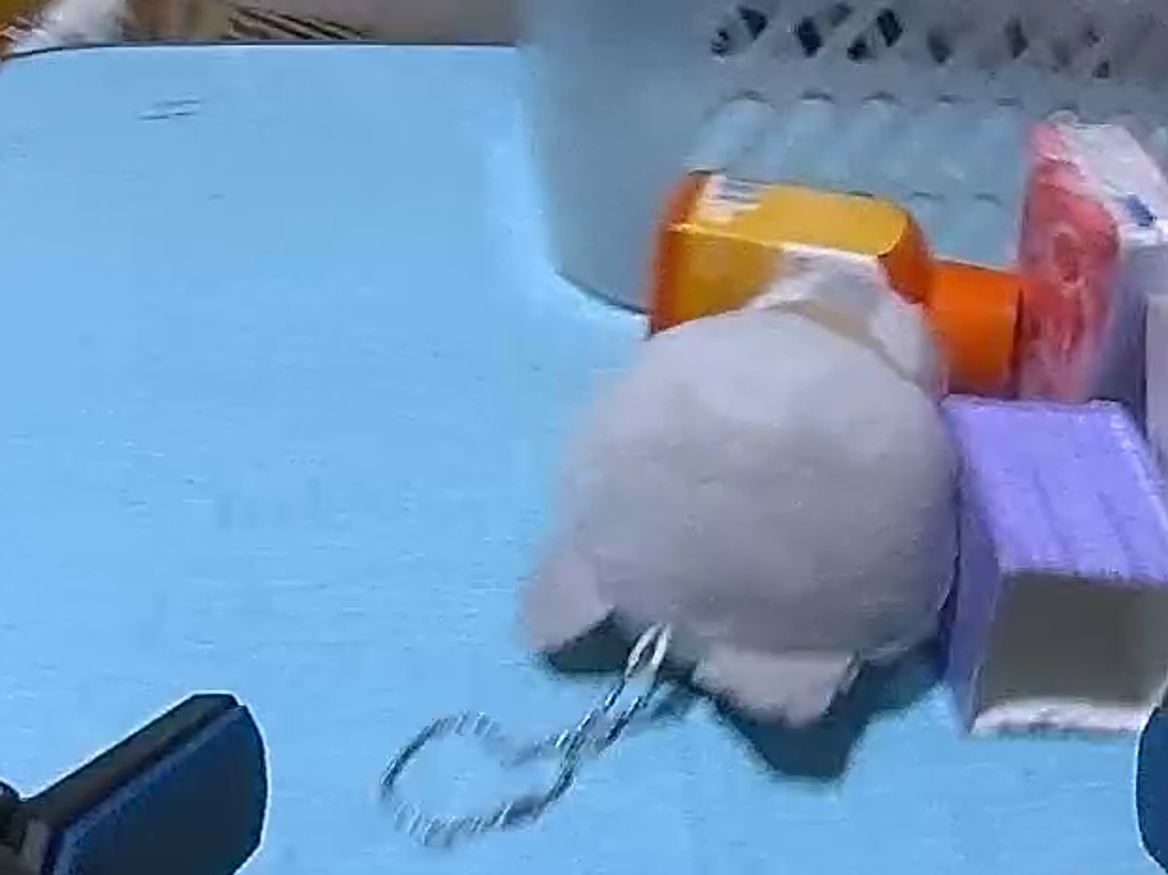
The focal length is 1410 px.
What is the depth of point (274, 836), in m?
0.20
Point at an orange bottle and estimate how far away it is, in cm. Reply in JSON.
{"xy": [806, 229], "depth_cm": 28.1}
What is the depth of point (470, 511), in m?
0.27
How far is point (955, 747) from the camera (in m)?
0.23
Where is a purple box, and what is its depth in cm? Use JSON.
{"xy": [1076, 562], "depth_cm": 21.8}
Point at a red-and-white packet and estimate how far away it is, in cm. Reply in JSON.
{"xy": [1095, 261], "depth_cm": 25.2}
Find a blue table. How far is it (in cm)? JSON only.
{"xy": [170, 412], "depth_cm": 28.7}
